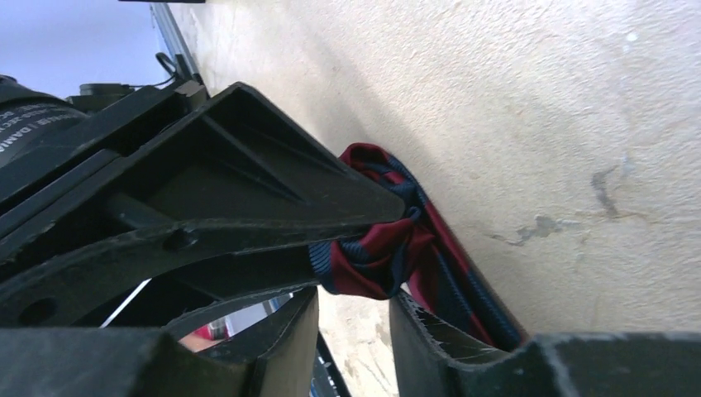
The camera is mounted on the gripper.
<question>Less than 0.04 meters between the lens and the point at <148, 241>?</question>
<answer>Nope.</answer>
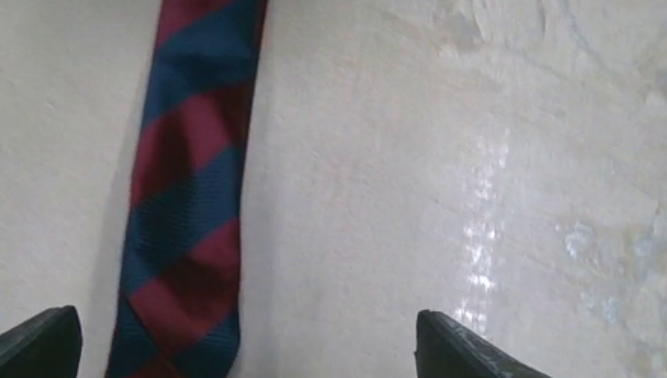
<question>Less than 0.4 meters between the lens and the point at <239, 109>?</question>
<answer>Yep.</answer>
